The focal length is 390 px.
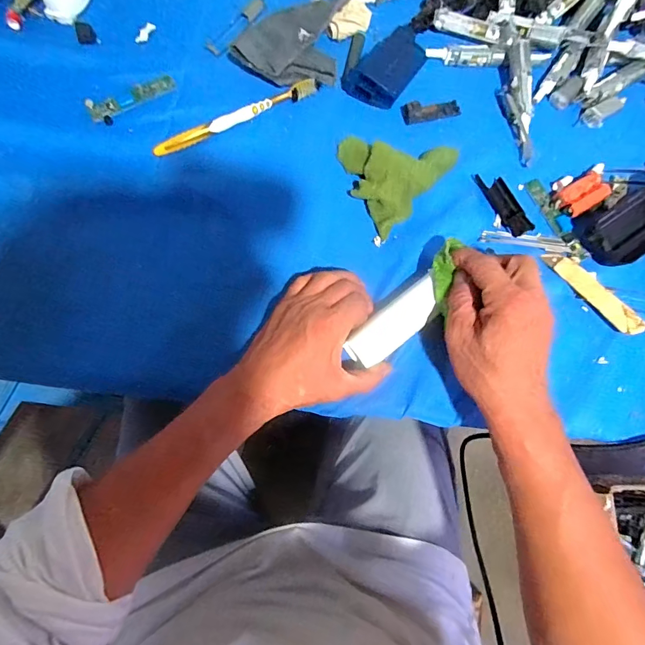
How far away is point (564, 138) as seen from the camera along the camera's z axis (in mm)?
416

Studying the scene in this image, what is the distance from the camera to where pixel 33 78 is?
414 millimetres

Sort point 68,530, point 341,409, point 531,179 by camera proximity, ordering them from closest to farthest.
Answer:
1. point 68,530
2. point 341,409
3. point 531,179

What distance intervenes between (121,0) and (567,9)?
497 millimetres

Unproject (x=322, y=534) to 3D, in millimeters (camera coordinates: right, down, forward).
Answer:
(0, 226, 419)

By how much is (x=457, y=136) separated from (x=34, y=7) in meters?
0.489

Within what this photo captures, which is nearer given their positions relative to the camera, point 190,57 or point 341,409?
point 341,409

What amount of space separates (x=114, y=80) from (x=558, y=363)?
1.749 ft

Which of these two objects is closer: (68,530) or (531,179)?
(68,530)

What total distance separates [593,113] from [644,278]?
0.599ft

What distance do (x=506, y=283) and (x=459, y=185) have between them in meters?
0.155

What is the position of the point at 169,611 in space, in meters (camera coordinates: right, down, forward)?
(-0.143, 0.270, 0.368)

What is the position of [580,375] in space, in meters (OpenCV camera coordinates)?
(0.234, 0.048, 0.359)

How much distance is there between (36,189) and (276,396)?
0.331m

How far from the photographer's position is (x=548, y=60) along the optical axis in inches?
16.92

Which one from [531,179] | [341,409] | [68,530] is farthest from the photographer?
[531,179]

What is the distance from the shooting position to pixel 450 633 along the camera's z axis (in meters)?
0.370

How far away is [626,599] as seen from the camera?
0.251m

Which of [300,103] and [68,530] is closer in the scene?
[68,530]

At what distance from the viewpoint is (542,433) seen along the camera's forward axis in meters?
0.271

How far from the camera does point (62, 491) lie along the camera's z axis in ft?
0.911

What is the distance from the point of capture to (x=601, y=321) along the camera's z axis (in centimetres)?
37.0

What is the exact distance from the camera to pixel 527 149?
1.329 ft
